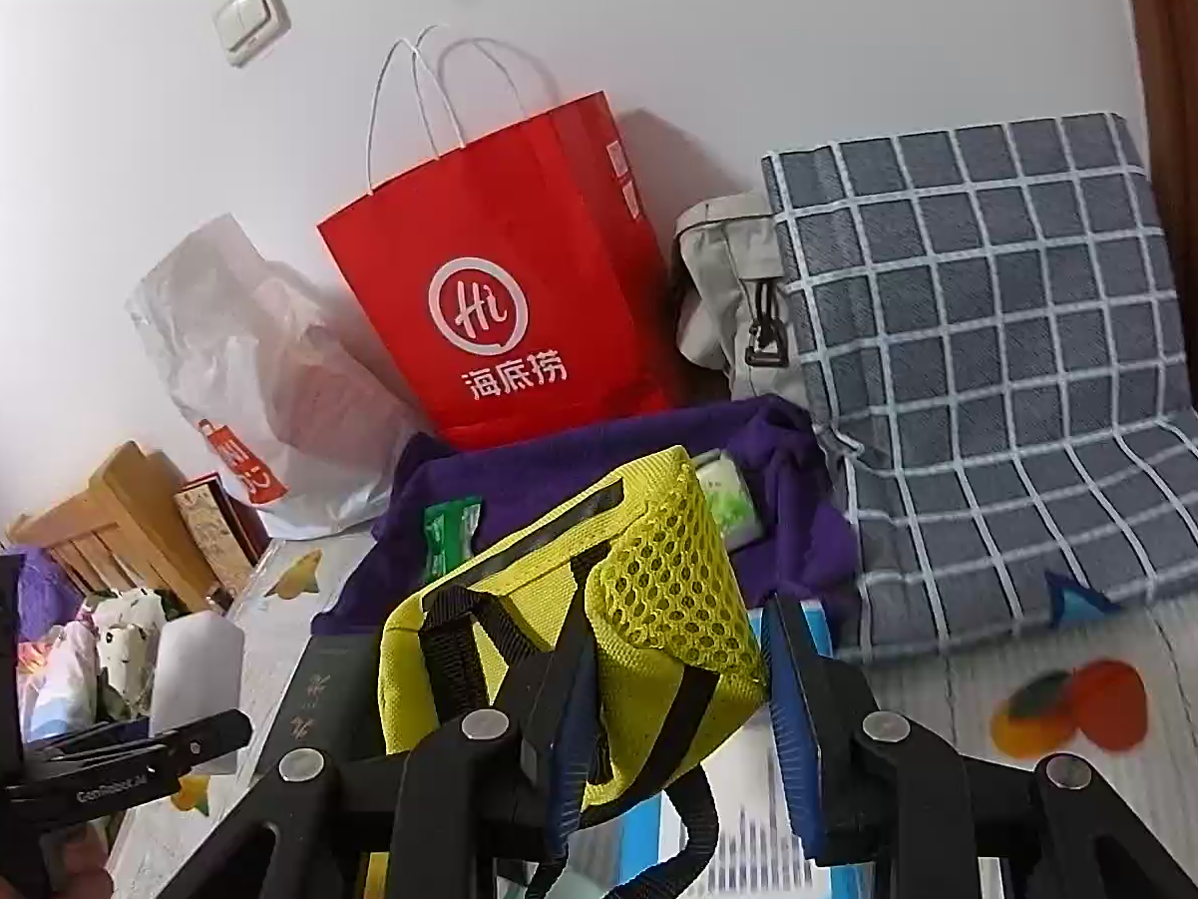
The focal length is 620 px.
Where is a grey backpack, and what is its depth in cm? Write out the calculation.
Location: (725, 248)
Edges: (711, 200), (746, 396)
Size in pixels = sqrt((746 - 711)**2 + (396 - 200)**2) = 199 px
Real size ~ 14.5 cm
Depth = focal length * real size / size in pixels = 620 * 14.5 / 199 = 45.2 cm
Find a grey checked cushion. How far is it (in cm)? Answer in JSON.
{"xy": [986, 320], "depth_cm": 33.8}
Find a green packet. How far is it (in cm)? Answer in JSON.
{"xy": [449, 523], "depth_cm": 48.4}
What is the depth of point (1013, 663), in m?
0.266
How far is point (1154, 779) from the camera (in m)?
0.189
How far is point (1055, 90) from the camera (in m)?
0.392
